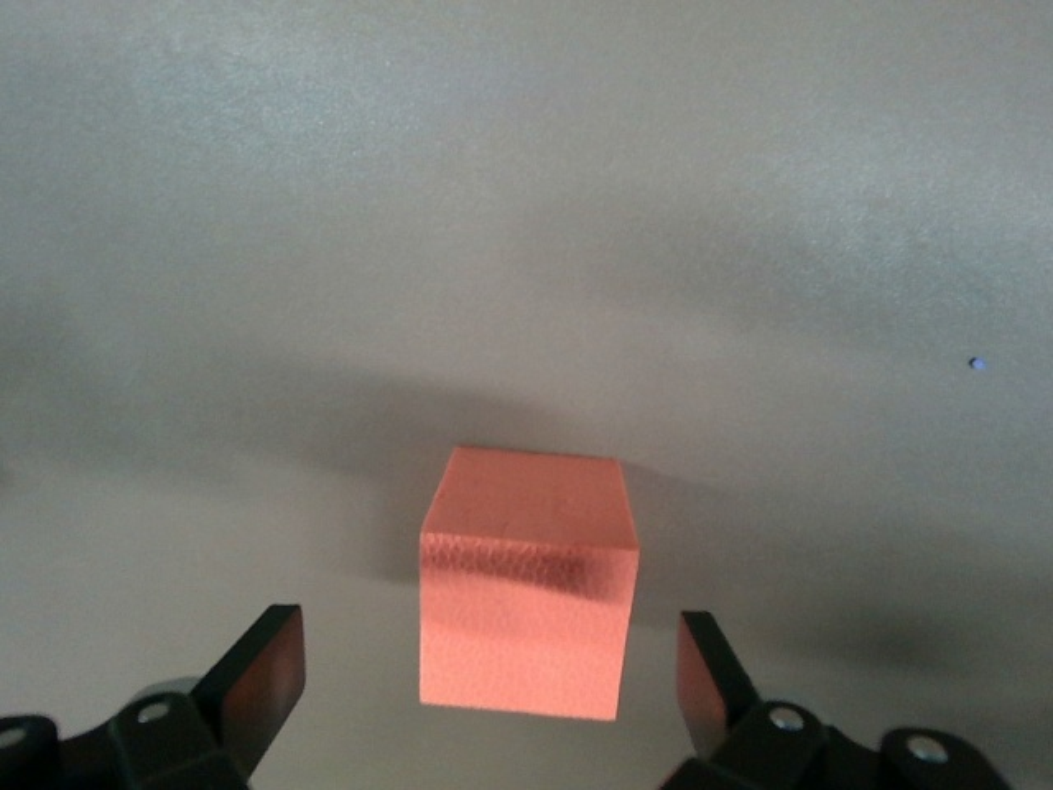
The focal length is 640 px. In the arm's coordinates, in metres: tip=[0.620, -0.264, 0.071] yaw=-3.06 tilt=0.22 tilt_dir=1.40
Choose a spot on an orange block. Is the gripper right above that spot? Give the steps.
Orange block: at (527, 601)
Spot straight below the gripper: (497, 606)
Error right in the image ~ 0.008 m
Error up in the image ~ 0.002 m
Image right, in the arm's axes = (cos(yaw), sin(yaw)) = (cos(-3.06), sin(-3.06)) = (-0.997, -0.082)
Image up, in the arm's axes = (-sin(yaw), cos(yaw)) = (0.082, -0.997)
Move = error right * image right + error up * image up = 0.008 * (-0.997, -0.082) + 0.002 * (0.082, -0.997) = (-0.008, -0.003) m
New position = tip + move = (0.620, -0.264) + (-0.008, -0.003) = (0.612, -0.267) m
Length of the move = sqrt((-0.008)**2 + (-0.003)**2) = 0.009 m
Lined up (within 0.02 m)? 0.009 < 0.02, so yes
